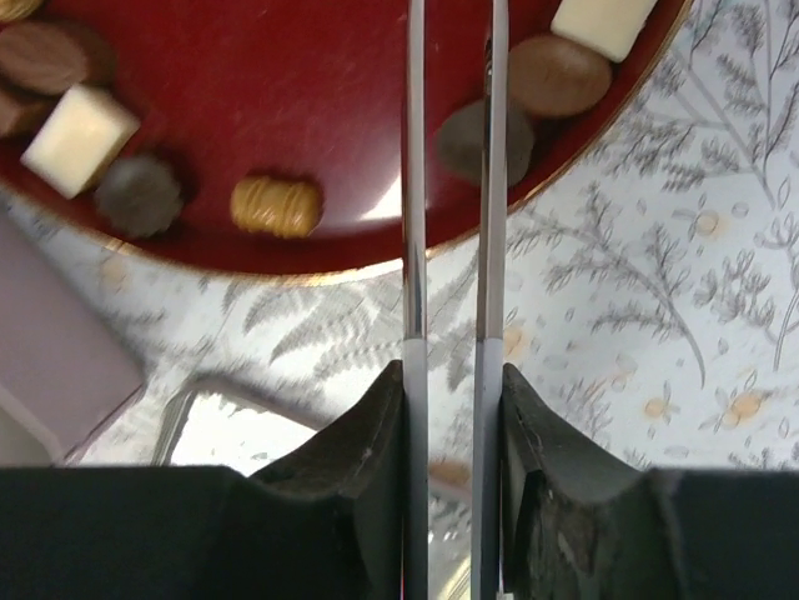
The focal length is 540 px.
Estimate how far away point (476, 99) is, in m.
0.198
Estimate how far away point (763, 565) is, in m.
0.030
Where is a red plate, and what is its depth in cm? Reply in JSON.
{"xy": [259, 84], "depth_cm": 19.9}
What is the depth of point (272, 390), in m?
0.257
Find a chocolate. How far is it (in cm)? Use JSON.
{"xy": [559, 74], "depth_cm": 17.8}
